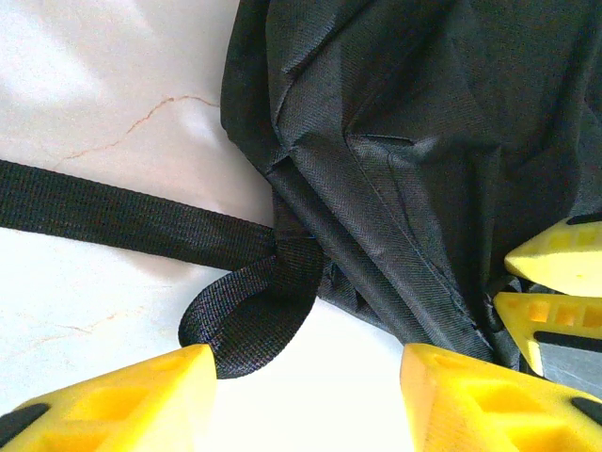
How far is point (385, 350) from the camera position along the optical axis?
0.234 meters

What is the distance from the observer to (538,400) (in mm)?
64

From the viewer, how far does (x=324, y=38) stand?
0.149 m

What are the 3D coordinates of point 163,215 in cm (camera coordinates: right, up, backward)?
(-6.3, 0.5, -16.8)

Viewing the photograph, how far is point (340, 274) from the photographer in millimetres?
198

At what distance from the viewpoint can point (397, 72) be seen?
18.2 cm

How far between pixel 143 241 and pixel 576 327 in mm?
193

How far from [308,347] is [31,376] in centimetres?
12.8

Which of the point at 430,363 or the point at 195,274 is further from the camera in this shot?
the point at 195,274

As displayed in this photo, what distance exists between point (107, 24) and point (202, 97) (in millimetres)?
51

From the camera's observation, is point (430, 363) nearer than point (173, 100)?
Yes

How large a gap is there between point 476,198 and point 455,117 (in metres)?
0.045

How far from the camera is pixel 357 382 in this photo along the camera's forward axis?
0.729 ft

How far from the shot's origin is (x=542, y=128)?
22.9cm

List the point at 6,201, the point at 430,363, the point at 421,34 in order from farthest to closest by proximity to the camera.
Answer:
the point at 421,34
the point at 6,201
the point at 430,363

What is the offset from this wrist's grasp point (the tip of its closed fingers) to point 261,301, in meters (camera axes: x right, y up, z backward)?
(-0.019, 0.001, -0.070)

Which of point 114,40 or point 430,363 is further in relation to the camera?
point 114,40

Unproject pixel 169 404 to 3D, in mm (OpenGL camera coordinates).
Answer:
(-24, -32, -66)

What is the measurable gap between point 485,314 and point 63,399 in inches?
7.74

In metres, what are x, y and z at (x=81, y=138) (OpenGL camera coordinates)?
(-0.095, 0.037, -0.159)

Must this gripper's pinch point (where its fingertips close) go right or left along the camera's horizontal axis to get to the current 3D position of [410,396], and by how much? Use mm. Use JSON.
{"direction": "right", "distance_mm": 25}

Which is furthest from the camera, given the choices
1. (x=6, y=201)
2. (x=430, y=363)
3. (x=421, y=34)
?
(x=421, y=34)

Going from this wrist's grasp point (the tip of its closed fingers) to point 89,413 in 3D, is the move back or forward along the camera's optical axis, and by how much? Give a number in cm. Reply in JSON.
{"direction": "back", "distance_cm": 2.8}

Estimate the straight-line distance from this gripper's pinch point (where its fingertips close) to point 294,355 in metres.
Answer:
0.115

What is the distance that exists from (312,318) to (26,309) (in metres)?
0.134

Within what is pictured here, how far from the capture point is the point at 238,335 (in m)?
0.147

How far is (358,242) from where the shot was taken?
0.173 metres
